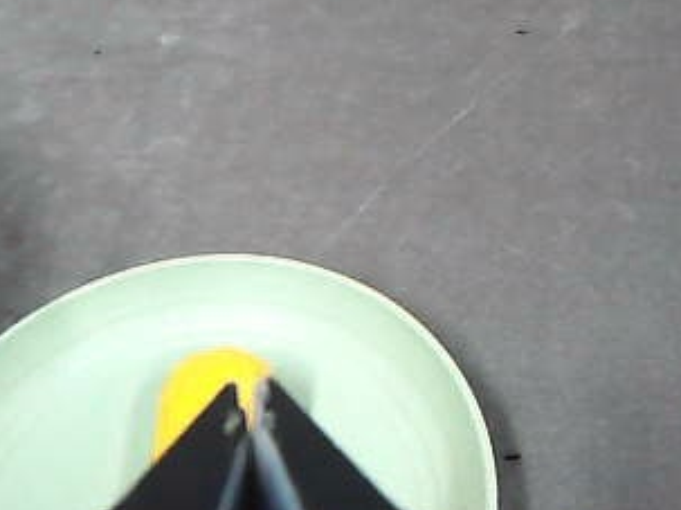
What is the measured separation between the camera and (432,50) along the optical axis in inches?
20.19

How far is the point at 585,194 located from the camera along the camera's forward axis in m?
0.428

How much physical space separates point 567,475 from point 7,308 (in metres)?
0.234

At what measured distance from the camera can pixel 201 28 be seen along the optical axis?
556mm

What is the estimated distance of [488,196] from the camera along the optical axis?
1.429ft

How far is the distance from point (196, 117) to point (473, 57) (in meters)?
0.140

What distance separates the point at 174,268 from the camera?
39.1 cm

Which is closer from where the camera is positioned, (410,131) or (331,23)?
(410,131)

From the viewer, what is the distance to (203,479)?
0.100m

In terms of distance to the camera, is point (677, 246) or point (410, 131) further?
point (410, 131)

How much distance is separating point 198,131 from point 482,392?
20.4 centimetres

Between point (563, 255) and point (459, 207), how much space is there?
1.92 inches

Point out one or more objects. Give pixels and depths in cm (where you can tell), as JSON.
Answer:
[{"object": "corn", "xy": [198, 392]}, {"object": "plate", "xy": [55, 421], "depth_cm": 37.0}]

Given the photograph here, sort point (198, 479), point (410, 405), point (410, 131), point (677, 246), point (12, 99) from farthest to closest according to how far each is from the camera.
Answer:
point (12, 99)
point (410, 131)
point (677, 246)
point (410, 405)
point (198, 479)

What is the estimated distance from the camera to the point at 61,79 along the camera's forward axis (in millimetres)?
538

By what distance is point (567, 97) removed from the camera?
0.473m

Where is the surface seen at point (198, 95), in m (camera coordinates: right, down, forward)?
(-0.072, -0.082, 0.512)

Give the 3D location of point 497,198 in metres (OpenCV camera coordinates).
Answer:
(0.066, -0.024, 0.434)
